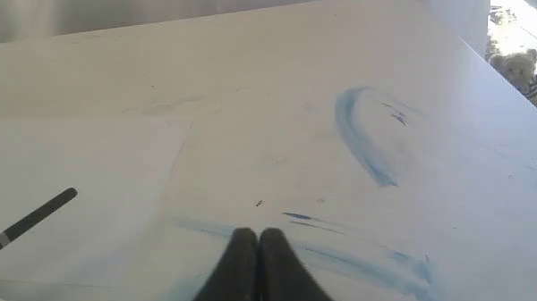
Operator: If this image were split down the middle into two tiles, which tile would lack the brush handle at 22,226, right or left?
Robot: right
Operator: Of the right or left border of the picture, which does the paper at 72,165 sit away from?
Robot: right
